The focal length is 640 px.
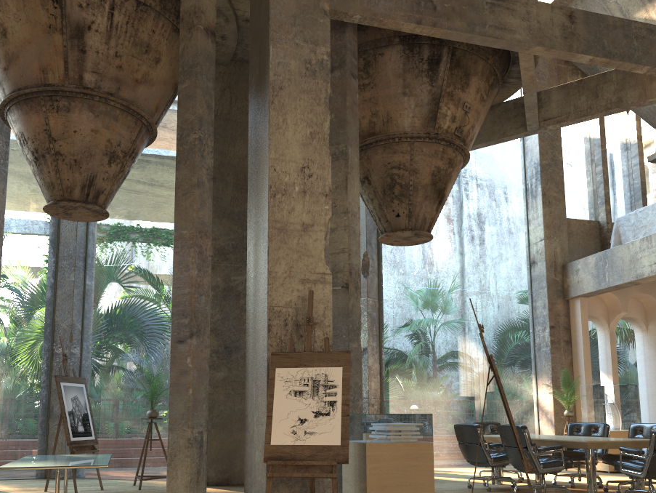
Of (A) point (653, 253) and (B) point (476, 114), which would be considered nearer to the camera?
(B) point (476, 114)

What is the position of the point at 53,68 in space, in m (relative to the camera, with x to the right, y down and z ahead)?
(-3.28, -2.10, 7.84)

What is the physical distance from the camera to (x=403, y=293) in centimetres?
5302

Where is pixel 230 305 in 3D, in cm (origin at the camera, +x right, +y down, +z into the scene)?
(-144, 86, 936)

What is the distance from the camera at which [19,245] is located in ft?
75.1

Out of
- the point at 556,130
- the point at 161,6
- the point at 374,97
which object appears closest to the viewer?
the point at 161,6

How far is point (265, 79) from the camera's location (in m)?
6.57

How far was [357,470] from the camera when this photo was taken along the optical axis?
631 centimetres

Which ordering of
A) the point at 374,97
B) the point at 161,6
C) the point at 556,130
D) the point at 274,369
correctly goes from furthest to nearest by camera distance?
the point at 556,130 > the point at 374,97 > the point at 161,6 > the point at 274,369

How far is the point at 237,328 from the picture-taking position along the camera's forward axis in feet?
30.8

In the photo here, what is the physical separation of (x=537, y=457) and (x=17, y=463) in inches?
222

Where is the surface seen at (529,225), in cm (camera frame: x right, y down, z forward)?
(427, -42, 1377)

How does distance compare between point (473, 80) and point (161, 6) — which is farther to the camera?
point (473, 80)

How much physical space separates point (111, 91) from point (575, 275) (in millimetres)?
9254

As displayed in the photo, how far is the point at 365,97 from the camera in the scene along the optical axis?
30.6ft

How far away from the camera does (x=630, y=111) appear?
48.5ft

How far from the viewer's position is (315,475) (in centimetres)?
482

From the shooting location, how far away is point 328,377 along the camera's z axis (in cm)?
527

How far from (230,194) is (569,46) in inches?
198

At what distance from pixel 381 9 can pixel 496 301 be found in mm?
49941

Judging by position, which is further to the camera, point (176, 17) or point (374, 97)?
point (374, 97)

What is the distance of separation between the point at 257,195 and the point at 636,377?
5332 cm

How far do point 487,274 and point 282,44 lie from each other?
2064 inches
